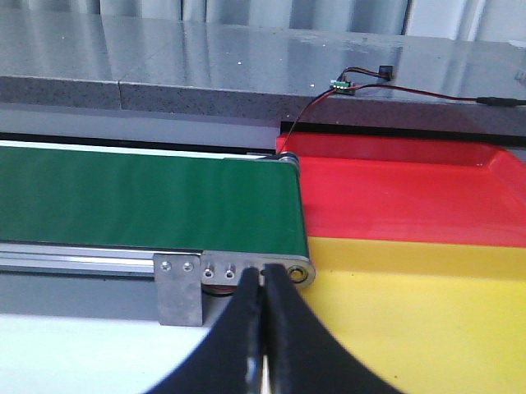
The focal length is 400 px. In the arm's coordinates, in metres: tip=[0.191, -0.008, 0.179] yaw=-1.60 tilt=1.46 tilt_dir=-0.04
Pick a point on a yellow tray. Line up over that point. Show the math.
Yellow tray: pixel (428, 304)
Spot straight below the gripper: below the image
Error right in the image ≈ 0.143 m
Error up in the image ≈ 0.173 m
Image right, in the arm's axes = (cos(yaw), sin(yaw)) = (cos(-1.60), sin(-1.60)) = (-0.029, -1.000)
Image up, in the arm's axes = (-sin(yaw), cos(yaw)) = (1.000, -0.029)
Move = error right × image right + error up × image up = 0.143 × (-0.029, -1.000) + 0.173 × (1.000, -0.029) = (0.169, -0.148) m
New position = tip + move = (0.191, -0.008) + (0.169, -0.148) = (0.360, -0.156) m
Length of the move = √(0.169² + (-0.148)²) = 0.225 m
Lined up before moving (within 0.02 m)? 0.225 ≥ 0.02, so no
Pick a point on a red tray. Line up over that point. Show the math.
Red tray: pixel (394, 198)
Spot straight below the gripper: below the image
Error right in the image ≈ 0.166 m
Error up in the image ≈ 0.349 m
Image right, in the arm's axes = (cos(yaw), sin(yaw)) = (cos(-1.60), sin(-1.60)) = (-0.029, -1.000)
Image up, in the arm's axes = (-sin(yaw), cos(yaw)) = (1.000, -0.029)
Move = error right × image right + error up × image up = 0.166 × (-0.029, -1.000) + 0.349 × (1.000, -0.029) = (0.344, -0.176) m
New position = tip + move = (0.191, -0.008) + (0.344, -0.176) = (0.535, -0.184) m
Length of the move = √(0.344² + (-0.176)²) = 0.386 m
Lined up before moving (within 0.02 m)? 0.386 ≥ 0.02, so no
